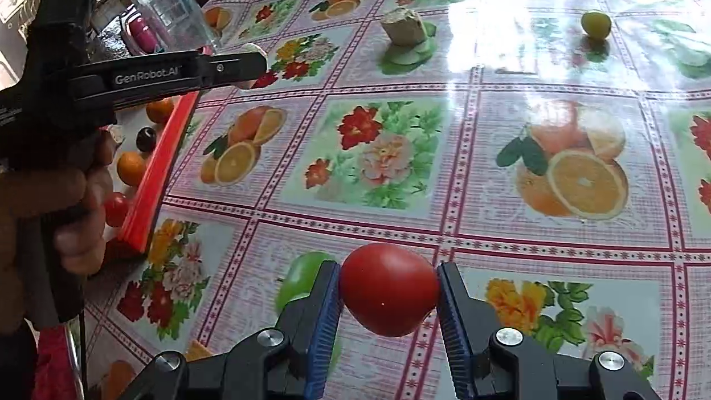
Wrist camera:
Q1. As the camera sees it, how much left or right, up or down, and forward or back does the dark round fruit at x=147, y=134 need to travel to get to the orange at x=591, y=186? (Unit: m) Round it. Use signs: + is left and down and forward.
A1. (-0.37, 0.05, -0.15)

Q2. Measured from the camera's view, what's the offset of the red tomato at x=388, y=286 from the dark round fruit at x=147, y=134 in left/right, up/down and forward/back? (Unit: m) Round it. Use signs: + is left and down and forward.
A2. (-0.26, 0.08, -0.21)

Q3. Reply with right or left: which side of the small yellow-green round fruit at x=597, y=24 is the dark round fruit at x=147, y=134 on in the image?
A3. left

Q4. Please state whether the small yellow-green round fruit at x=597, y=24 is down or up from the dark round fruit at x=147, y=134 in the image frame.
A4. up

Q5. width of the red tomato at x=388, y=286 more than 0.05 metres? Return a boolean.
A5. false

Q6. The red tomato at x=388, y=286 is fixed. To meet it, should the small yellow-green round fruit at x=597, y=24 go farther from the camera or closer to the camera? Reply with one of those two words.
A6. closer

